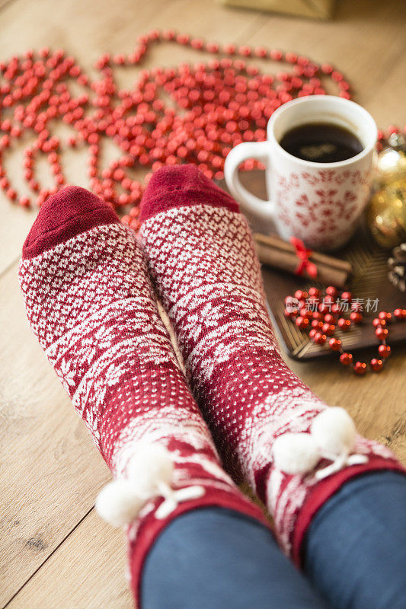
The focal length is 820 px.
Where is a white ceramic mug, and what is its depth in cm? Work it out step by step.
Pixel: (309, 182)
Opposite edges: (288, 238), (335, 97)
Size in the image = √((335 − 288)² + (238 − 97)²) = 149 px
Actual size ≈ 11.1 cm
Distance from the camera = focal length × actual size / size in the image = 820 × 11.1 / 149 = 61.1 cm
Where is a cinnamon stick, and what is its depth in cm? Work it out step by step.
Pixel: (291, 260)
Opposite edges: (255, 244), (349, 277)
Size in the image = √((349 − 255)² + (277 − 244)²) = 100 px
Actual size ≈ 7.6 cm
Distance from the camera = focal length × actual size / size in the image = 820 × 7.6 / 100 = 62.3 cm
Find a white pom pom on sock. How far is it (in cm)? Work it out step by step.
Pixel: (143, 487)
Opposite edges: (97, 512), (173, 471)
Size in the image = √((173 − 97)² + (512 − 471)²) = 86 px
Actual size ≈ 4.6 cm
Distance from the camera = focal length × actual size / size in the image = 820 × 4.6 / 86 = 43.9 cm
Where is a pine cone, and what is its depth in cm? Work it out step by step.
Pixel: (398, 267)
Opposite edges: (398, 245), (401, 291)
Size in the image = √((401 − 398)² + (291 − 245)²) = 46 px
Actual size ≈ 3.5 cm
Distance from the camera = focal length × actual size / size in the image = 820 × 3.5 / 46 = 62.4 cm
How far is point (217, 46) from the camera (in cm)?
80.0
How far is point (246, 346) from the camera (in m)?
0.551
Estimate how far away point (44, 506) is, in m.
0.569
